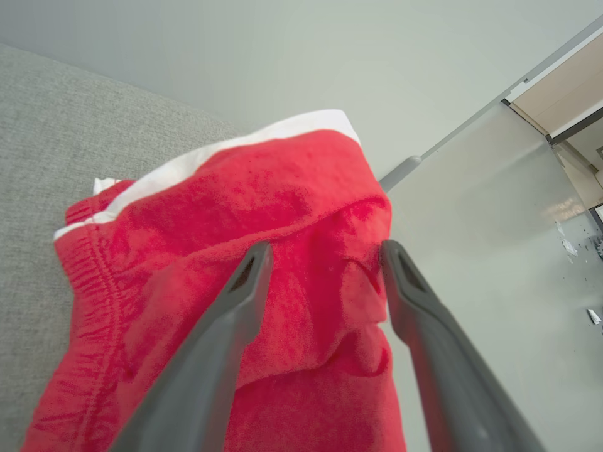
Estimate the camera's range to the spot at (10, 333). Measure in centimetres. Its depth is about 13.2 cm.
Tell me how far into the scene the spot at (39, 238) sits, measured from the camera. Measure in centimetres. It's roughly 15.4 cm from the lens.
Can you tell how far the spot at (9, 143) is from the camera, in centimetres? The spot at (9, 143) sits about 16.5 cm away.
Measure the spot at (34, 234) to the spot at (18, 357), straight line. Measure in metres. Estimated: 0.058 m.
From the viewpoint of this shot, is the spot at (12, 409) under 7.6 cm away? no
